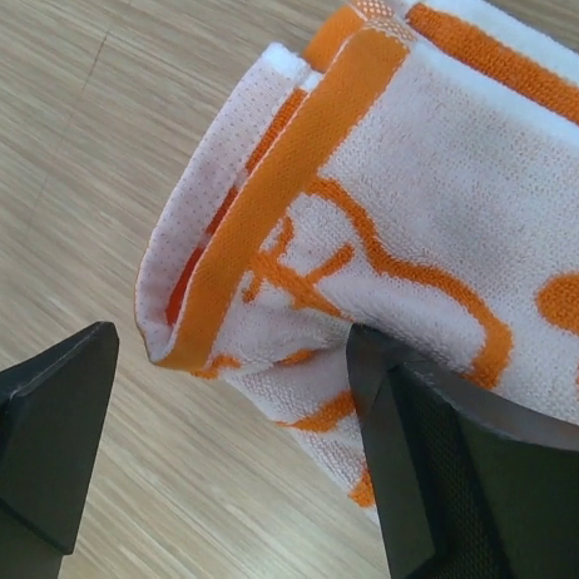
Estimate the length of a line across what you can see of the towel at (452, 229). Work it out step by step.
True size ≈ 13.6 cm
Edges: (319, 464), (558, 44)
Size in the image = √((558 − 319)² + (464 − 44)²) = 483 px
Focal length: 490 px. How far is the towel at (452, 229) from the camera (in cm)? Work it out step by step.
Depth = focal length × true size ÷ size in the image = 490 × 13.6 ÷ 483 = 13.8 cm
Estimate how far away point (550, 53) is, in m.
0.12
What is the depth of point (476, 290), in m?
0.13
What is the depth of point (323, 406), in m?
0.15
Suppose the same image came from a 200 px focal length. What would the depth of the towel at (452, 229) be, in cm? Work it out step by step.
Depth = focal length × true size ÷ size in the image = 200 × 13.6 ÷ 483 = 5.6 cm
